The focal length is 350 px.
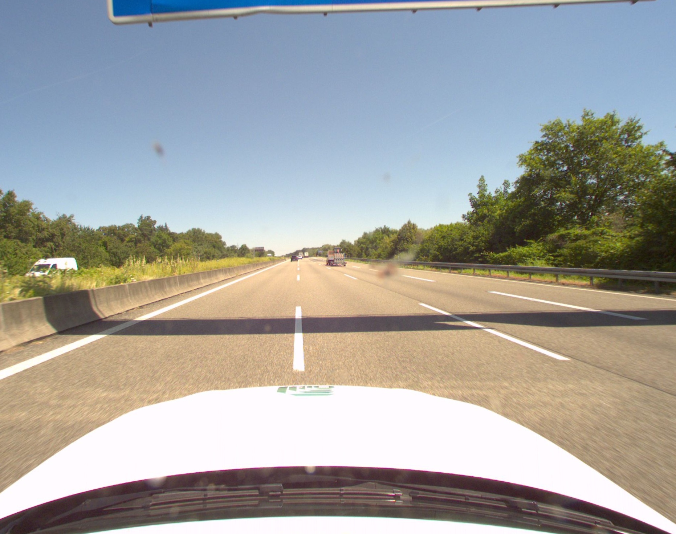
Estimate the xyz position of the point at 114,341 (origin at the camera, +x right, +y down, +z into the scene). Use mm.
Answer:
(-4188, 1362, 6197)

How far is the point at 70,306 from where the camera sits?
723 cm

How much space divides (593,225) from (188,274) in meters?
23.4

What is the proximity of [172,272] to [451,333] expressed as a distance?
43.5 feet

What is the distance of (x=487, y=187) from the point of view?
35073mm

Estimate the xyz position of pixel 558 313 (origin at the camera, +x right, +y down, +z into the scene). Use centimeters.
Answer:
(535, 110, 938)

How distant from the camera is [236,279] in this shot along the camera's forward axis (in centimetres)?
2369

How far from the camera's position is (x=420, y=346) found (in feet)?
20.0

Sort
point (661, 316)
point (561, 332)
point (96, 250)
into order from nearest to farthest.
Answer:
point (561, 332)
point (661, 316)
point (96, 250)

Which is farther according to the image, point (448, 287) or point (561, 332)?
point (448, 287)

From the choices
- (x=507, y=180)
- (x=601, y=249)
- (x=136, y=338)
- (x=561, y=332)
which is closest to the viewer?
(x=136, y=338)

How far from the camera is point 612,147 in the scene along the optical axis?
77.6 ft

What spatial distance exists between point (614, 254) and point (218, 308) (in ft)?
61.0

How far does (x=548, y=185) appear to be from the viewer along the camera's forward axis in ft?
88.3

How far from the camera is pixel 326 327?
7.50 metres

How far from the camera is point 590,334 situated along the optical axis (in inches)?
276

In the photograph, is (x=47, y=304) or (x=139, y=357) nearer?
(x=139, y=357)

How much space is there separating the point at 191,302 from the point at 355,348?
786cm

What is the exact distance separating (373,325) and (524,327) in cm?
301

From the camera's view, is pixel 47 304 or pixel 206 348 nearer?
pixel 206 348

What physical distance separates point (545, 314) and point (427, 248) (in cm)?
3494

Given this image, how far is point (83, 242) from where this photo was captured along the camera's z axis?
59529mm

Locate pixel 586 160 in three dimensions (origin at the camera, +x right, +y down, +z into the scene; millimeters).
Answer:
(16973, -7278, 26086)
